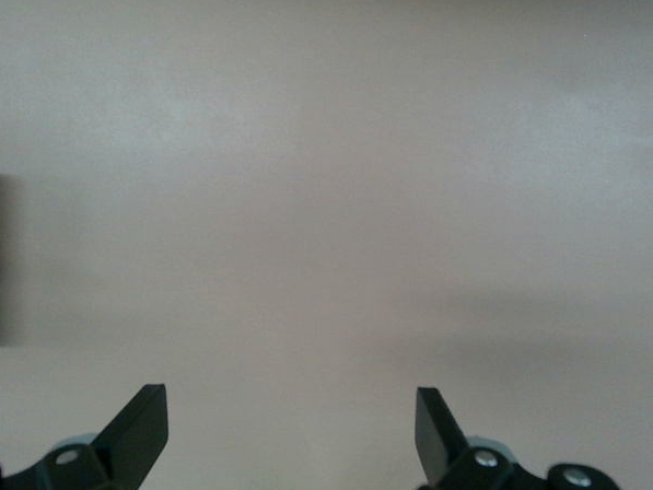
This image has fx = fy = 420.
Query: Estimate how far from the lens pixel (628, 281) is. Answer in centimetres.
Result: 59.1 centimetres
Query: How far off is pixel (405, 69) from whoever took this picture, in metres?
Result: 0.553 metres
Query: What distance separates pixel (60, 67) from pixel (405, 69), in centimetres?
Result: 45.8 centimetres
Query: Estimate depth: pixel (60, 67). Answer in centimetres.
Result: 55.6 centimetres
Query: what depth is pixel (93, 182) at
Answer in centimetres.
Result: 57.7 centimetres
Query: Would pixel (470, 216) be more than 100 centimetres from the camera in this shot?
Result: no
